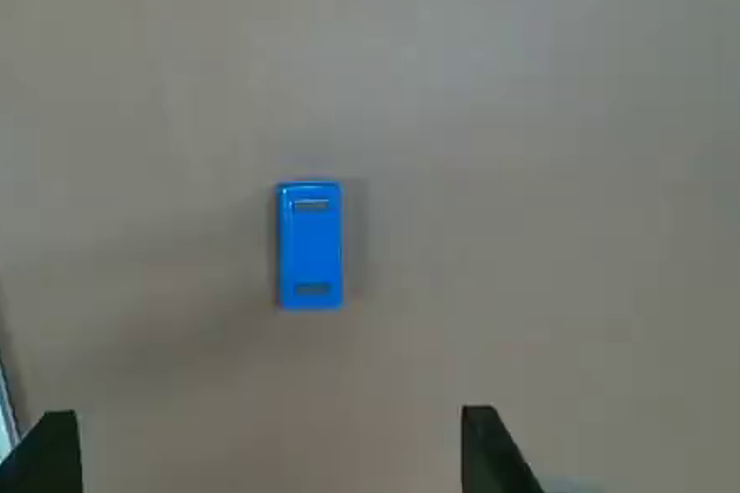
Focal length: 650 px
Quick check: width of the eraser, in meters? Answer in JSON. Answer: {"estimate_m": 0.055}
